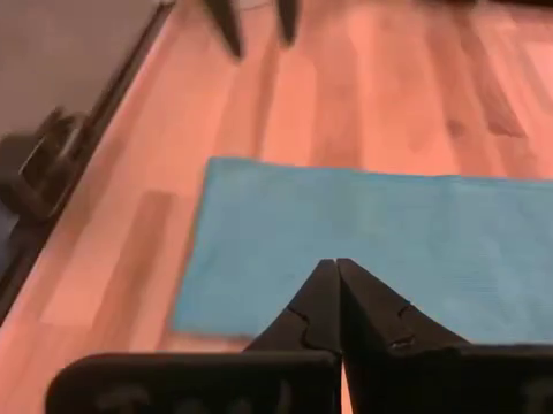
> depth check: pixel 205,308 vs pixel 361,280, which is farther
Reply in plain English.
Comparing pixel 205,308 with pixel 361,280, the object at greater depth is pixel 205,308.
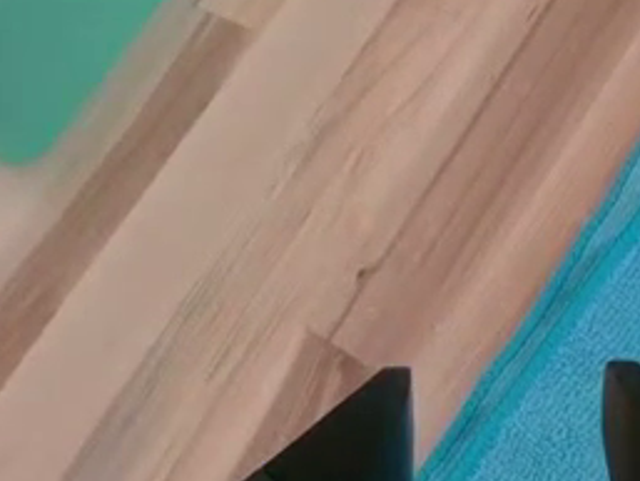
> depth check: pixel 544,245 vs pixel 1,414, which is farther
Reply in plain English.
Comparing pixel 544,245 with pixel 1,414, the object at greater depth is pixel 1,414.
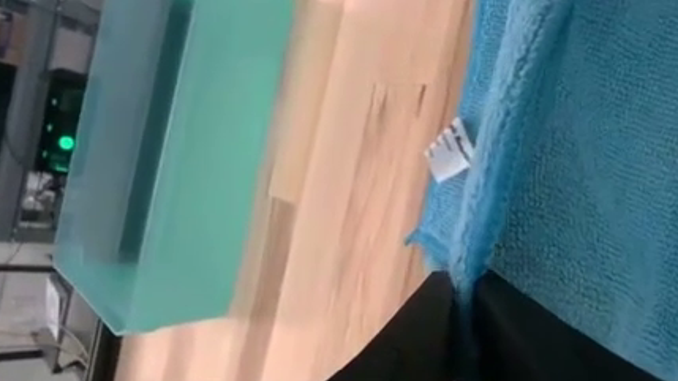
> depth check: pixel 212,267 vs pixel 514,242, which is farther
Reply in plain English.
Comparing pixel 212,267 with pixel 514,242, the object at greater depth is pixel 212,267.
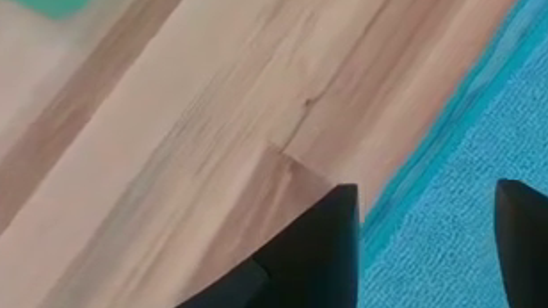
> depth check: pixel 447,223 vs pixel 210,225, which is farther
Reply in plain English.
Comparing pixel 447,223 with pixel 210,225, the object at greater depth is pixel 210,225.
